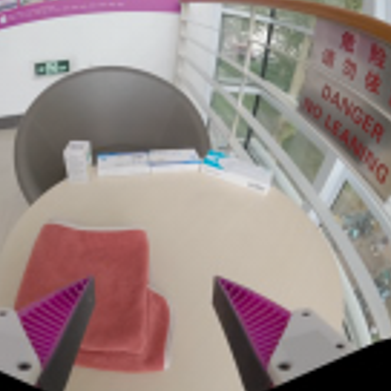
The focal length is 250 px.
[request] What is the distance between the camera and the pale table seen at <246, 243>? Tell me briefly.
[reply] Looks like 42.4cm.
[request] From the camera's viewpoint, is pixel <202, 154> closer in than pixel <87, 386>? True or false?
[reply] False.
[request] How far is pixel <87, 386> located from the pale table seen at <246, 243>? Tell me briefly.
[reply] Roughly 33.1cm in a straight line.
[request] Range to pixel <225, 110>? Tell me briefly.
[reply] About 270.6cm from the camera.
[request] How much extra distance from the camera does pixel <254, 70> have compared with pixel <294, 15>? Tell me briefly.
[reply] 67.0cm behind.
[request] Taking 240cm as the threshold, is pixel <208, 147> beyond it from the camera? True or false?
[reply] False.
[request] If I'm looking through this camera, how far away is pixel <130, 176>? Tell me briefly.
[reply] Approximately 50.4cm.
